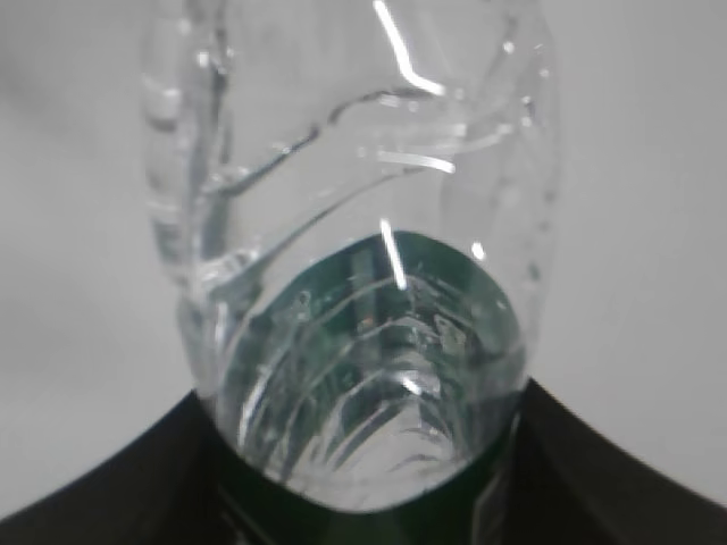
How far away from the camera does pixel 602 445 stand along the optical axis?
0.079 m

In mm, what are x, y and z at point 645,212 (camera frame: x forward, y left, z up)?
(325, -162, 23)

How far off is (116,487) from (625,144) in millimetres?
320

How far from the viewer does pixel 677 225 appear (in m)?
0.324

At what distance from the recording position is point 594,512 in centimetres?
6.4

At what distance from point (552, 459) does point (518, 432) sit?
12 millimetres

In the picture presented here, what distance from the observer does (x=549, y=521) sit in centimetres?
7.6

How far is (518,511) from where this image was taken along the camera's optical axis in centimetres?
9.0

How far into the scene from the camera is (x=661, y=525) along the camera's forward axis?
61 millimetres

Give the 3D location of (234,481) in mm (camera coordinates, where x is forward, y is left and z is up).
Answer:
(95, 22, -39)

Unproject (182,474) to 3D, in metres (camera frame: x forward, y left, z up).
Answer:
(0.074, 0.024, -0.029)

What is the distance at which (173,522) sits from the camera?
0.223ft

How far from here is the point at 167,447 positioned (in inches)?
3.16

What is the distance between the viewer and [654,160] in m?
0.319
